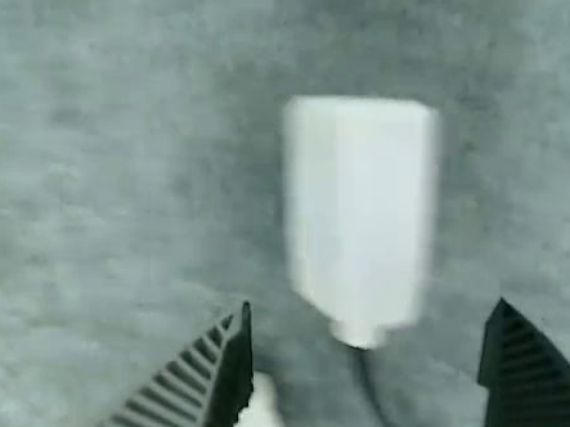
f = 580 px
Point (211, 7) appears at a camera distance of 13.8 centimeters.
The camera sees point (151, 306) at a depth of 14.9 centimeters.
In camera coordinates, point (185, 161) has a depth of 14.4 centimeters.
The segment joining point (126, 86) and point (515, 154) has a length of 9.9 centimeters.
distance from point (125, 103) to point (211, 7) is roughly 3.1 centimeters
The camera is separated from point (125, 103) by 14.1 centimeters.
